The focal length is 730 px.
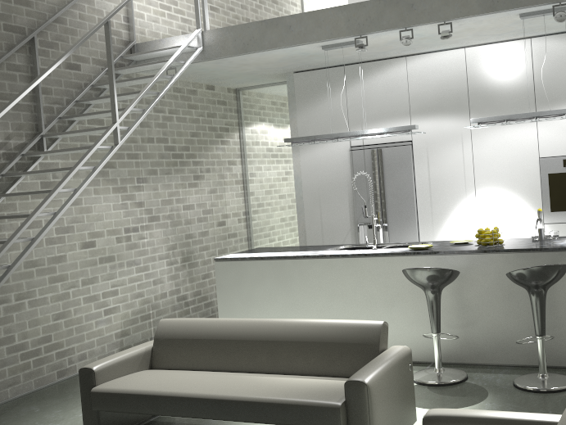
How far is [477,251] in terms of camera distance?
6.00m

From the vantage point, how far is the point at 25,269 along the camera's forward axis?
655 cm

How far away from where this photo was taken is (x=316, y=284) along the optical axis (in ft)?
22.0

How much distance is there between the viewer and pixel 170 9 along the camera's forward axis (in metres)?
8.66

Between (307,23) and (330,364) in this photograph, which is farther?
(307,23)

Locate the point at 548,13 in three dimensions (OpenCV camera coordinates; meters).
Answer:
(2.32, -1.74, 6.22)

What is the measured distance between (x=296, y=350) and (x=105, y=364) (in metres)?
1.31

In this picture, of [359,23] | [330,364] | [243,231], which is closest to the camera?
[330,364]

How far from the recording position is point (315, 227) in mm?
8778

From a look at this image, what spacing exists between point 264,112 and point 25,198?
3.93 meters

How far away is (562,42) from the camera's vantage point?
733cm

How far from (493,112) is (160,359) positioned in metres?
4.46

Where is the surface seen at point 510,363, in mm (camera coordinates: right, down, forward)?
(1883, 1247, 5944)

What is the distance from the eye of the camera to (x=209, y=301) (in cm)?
908

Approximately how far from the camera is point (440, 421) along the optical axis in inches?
131

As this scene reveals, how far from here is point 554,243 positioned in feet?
19.7

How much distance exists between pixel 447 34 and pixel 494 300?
2.38m

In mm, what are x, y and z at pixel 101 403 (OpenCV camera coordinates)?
(-1182, 1243, 4830)

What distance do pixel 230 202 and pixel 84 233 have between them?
273 cm

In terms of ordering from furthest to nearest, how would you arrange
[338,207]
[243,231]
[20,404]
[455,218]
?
1. [243,231]
2. [338,207]
3. [455,218]
4. [20,404]

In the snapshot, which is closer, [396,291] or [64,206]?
[64,206]

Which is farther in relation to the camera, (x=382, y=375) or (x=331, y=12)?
(x=331, y=12)

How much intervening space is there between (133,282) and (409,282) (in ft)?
10.1
